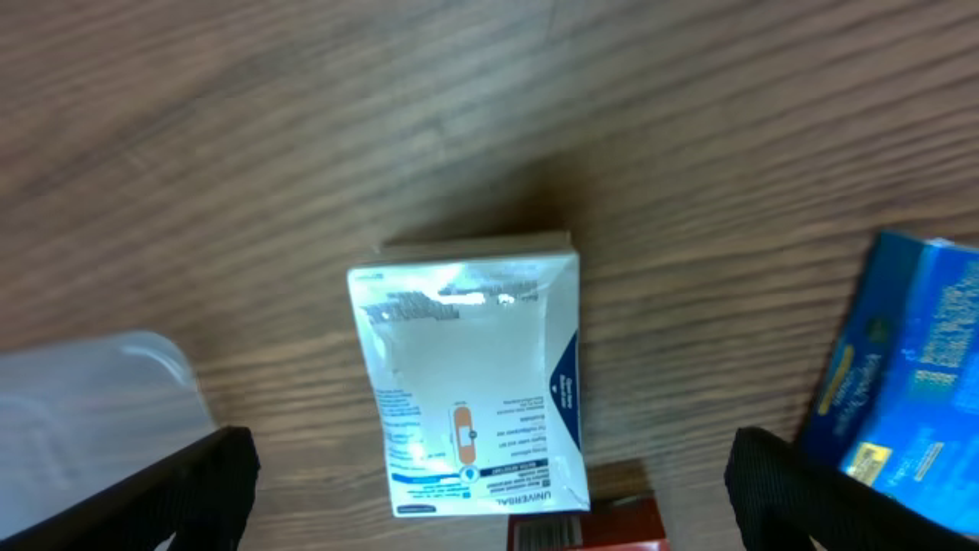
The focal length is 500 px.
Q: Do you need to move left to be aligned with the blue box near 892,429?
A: Nope.
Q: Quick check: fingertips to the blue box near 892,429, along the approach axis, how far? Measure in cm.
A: 7.2 centimeters forward.
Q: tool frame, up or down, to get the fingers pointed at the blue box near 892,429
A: Down.
